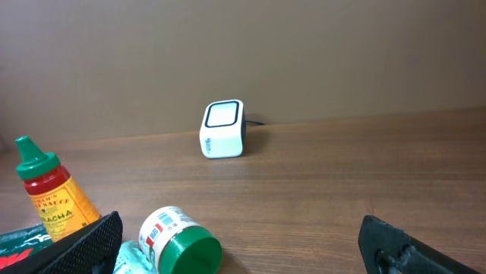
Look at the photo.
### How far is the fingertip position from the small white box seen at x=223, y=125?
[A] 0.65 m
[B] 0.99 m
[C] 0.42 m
C

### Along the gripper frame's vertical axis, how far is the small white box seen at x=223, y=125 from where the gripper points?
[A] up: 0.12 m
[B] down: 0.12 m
B

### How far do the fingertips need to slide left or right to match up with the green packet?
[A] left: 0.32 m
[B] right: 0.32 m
A

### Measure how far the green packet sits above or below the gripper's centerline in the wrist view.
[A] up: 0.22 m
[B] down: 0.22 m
B

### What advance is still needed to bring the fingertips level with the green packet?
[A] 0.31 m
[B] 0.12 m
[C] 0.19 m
C

